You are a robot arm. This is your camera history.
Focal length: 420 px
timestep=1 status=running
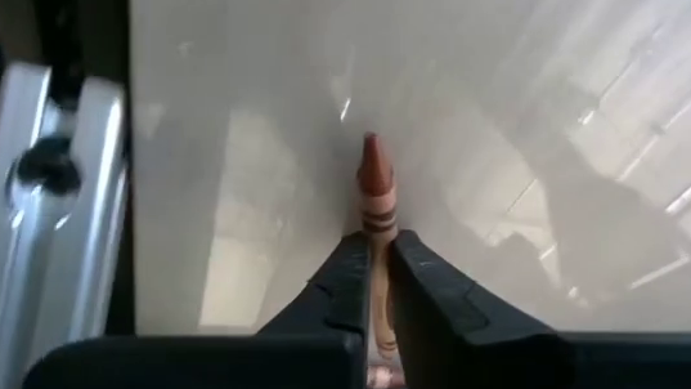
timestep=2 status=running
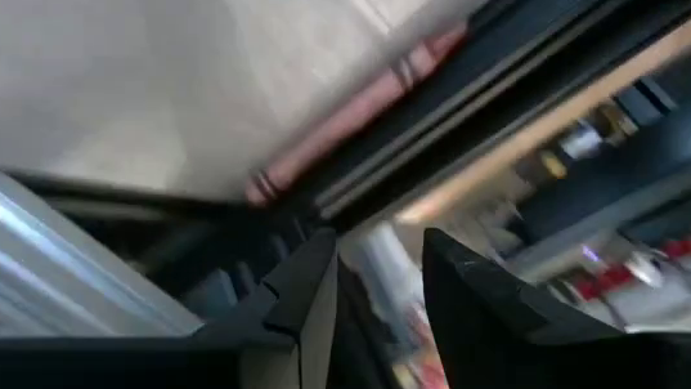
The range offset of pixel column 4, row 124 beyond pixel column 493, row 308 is 0.8 inches.
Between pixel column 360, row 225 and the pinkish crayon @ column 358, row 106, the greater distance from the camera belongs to pixel column 360, row 225.
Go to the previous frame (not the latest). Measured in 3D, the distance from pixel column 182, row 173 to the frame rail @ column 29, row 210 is 1.0 inches.
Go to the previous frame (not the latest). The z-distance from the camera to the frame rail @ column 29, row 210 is 2.7 inches.
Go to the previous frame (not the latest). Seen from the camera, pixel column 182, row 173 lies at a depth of 3.2 inches.
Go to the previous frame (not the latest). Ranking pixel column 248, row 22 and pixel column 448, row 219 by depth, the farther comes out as pixel column 448, row 219.
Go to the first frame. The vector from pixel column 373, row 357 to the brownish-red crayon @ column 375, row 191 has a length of 2.5 inches.
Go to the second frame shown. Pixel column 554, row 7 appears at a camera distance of 4.7 inches.
